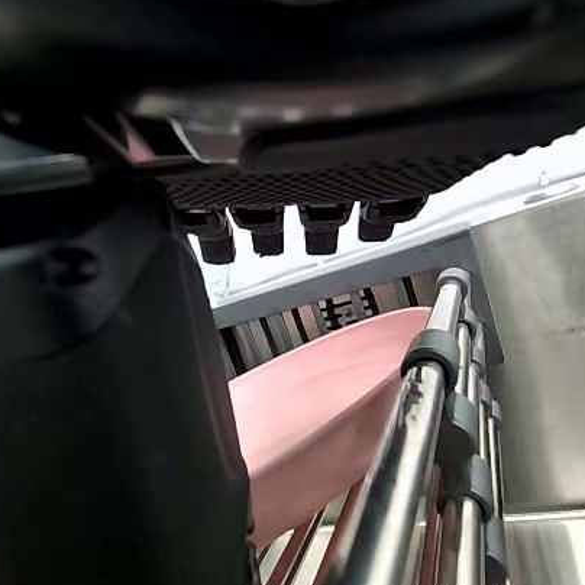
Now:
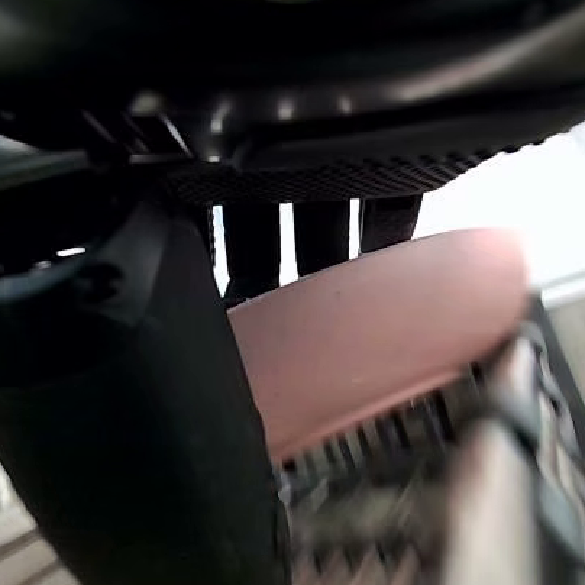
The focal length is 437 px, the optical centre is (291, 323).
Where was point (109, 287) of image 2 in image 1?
on the gripper
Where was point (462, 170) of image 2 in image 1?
on the gripper
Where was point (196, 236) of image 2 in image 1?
on the gripper
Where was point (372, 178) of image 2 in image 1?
on the gripper
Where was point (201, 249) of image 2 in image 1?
on the gripper
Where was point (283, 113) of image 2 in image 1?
on the gripper
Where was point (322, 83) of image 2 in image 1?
on the gripper
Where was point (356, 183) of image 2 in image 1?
on the gripper
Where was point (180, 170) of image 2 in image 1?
on the gripper
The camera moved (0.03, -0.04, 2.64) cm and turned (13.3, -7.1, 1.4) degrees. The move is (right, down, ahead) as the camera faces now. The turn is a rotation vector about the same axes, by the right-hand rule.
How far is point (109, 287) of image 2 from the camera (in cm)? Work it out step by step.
Same point in image 1: it moves with the camera, so can't triangulate
Depth ~ 4.8 cm
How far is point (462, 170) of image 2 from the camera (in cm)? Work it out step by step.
Same point in image 1: it moves with the camera, so can't triangulate
Depth ~ 7.1 cm
